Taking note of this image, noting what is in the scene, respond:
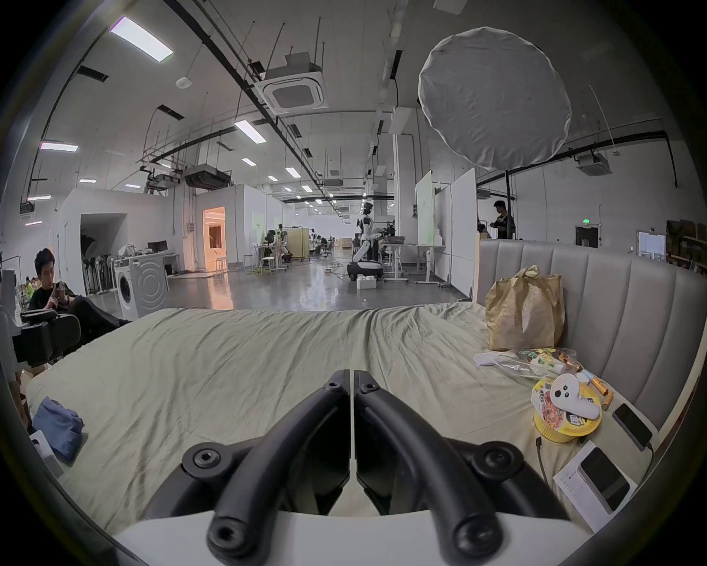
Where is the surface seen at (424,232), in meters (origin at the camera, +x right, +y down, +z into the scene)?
(1.424, -1.037, 4.020)

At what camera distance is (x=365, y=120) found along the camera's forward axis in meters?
5.123

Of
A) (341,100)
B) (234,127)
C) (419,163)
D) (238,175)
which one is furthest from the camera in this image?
(238,175)

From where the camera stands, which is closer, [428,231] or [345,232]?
[428,231]

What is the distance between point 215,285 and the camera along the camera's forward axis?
4152mm

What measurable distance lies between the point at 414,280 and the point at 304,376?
371.1 cm

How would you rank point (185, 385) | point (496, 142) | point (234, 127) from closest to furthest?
point (185, 385)
point (496, 142)
point (234, 127)

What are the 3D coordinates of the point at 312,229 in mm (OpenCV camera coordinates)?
(-1405, -1848, 6916)

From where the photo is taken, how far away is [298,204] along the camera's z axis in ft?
22.694

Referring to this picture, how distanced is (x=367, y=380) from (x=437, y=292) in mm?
3330

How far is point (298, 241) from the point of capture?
6837 mm

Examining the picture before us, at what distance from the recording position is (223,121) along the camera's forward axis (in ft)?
11.434

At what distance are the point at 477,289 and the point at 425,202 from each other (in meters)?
3.341

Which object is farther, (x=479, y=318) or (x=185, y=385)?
(x=479, y=318)

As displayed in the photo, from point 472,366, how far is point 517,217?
826.9 centimetres

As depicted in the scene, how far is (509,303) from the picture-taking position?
0.529 m

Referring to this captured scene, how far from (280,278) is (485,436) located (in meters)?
4.933

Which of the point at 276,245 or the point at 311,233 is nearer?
the point at 276,245

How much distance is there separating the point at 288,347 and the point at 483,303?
0.958m

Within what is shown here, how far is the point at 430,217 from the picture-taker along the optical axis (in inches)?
144.98

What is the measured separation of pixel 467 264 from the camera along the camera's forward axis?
2.638m

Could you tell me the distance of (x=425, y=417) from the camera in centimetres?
35.3

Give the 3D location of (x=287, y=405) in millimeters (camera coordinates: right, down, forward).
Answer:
(-146, 268, 394)
